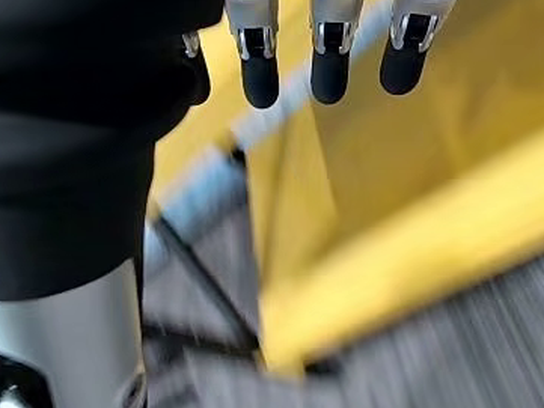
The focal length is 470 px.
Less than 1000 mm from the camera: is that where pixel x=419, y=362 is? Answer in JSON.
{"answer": true}
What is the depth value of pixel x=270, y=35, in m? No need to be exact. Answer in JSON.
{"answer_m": 0.17}
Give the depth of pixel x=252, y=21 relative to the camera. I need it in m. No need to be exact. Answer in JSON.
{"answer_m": 0.16}
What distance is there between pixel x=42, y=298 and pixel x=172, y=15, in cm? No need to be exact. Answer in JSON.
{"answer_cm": 4}
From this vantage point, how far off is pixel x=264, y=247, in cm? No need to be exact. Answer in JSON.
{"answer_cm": 83}
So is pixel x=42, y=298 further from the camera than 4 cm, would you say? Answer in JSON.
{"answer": true}
